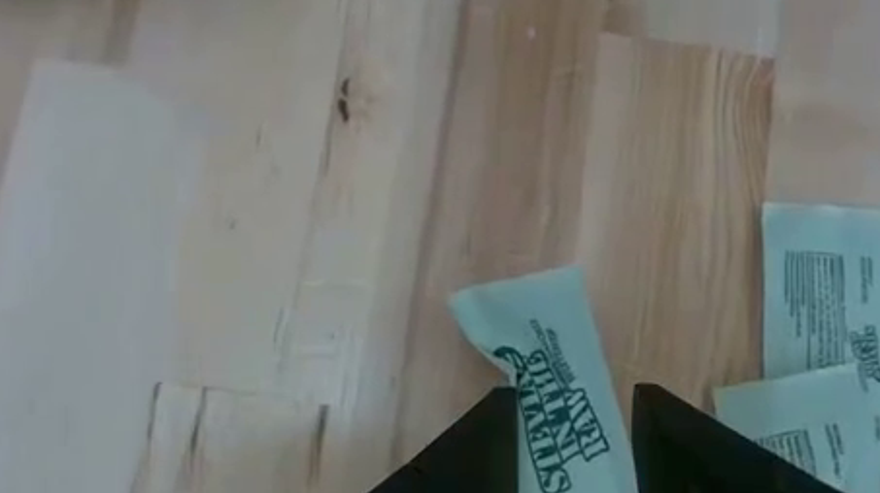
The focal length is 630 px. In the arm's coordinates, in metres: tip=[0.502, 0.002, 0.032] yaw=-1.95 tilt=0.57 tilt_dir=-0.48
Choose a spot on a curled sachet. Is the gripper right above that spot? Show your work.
Curled sachet: at (550, 416)
Spot straight below the gripper: (565, 420)
Offset right in the image ≈ -0.004 m
Offset up in the image ≈ 0.001 m
Image right, in the arm's axes = (cos(yaw), sin(yaw)) = (cos(-1.95), sin(-1.95)) = (-0.370, -0.929)
Image up, in the arm's axes = (-sin(yaw), cos(yaw)) = (0.929, -0.370)
Move = offset right × image right + offset up × image up = -0.004 × (-0.370, -0.929) + 0.001 × (0.929, -0.370) = (0.002, 0.003) m
Goal = tip + move = (0.502, 0.002) + (0.002, 0.003) = (0.504, 0.005) m
Distance to move = √(0.002² + 0.003²) = 0.004 m
Lined up (within 0.02 m)? 0.004 < 0.02, so yes
